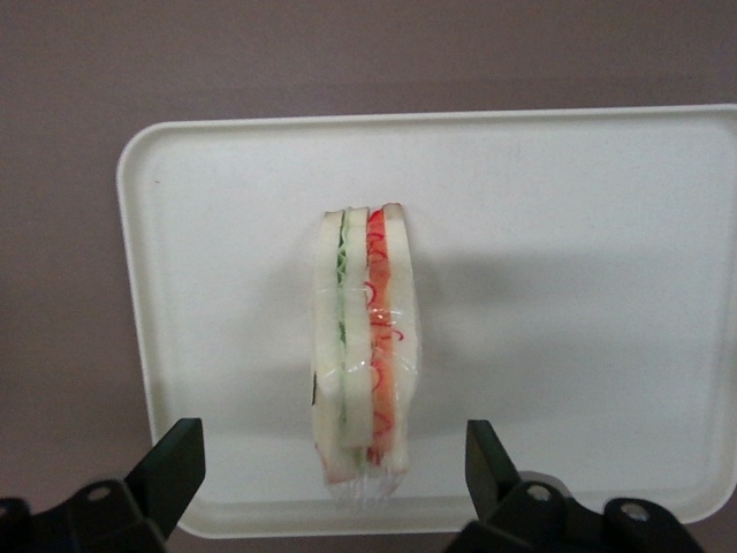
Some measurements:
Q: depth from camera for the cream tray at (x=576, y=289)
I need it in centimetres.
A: 27 centimetres
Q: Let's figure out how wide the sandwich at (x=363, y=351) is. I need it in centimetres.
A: 5 centimetres
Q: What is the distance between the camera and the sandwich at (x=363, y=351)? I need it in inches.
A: 7 inches
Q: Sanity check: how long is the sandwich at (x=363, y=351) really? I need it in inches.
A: 6 inches
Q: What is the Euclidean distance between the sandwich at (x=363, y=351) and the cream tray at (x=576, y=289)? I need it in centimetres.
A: 16 centimetres
